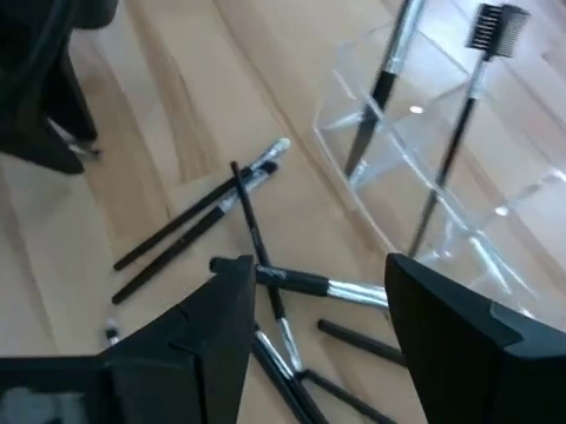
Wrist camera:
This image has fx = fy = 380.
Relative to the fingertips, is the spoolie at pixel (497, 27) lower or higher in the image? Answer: higher
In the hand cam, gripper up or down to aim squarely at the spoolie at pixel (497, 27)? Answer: up
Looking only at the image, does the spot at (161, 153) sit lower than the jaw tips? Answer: no
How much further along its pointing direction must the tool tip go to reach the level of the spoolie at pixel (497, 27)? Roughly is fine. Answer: approx. 126 mm
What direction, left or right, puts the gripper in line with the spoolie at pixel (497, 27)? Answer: right
